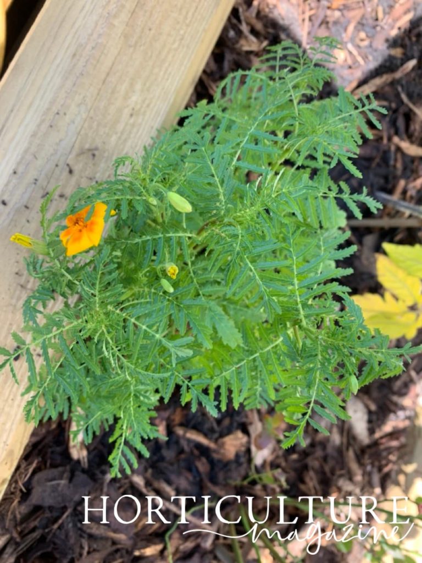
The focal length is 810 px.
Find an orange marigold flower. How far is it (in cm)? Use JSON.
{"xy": [84, 230], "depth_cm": 40.9}
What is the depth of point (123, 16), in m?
0.482
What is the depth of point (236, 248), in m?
0.401
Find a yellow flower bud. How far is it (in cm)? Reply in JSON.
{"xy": [29, 243], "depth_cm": 41.5}
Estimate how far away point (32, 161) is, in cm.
46.5
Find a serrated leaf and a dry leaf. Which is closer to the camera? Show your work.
Serrated leaf: at (225, 326), depth: about 41.8 cm
Dry leaf: at (232, 445), depth: about 62.9 cm
Comparison: 41.8 < 62.9
Answer: serrated leaf
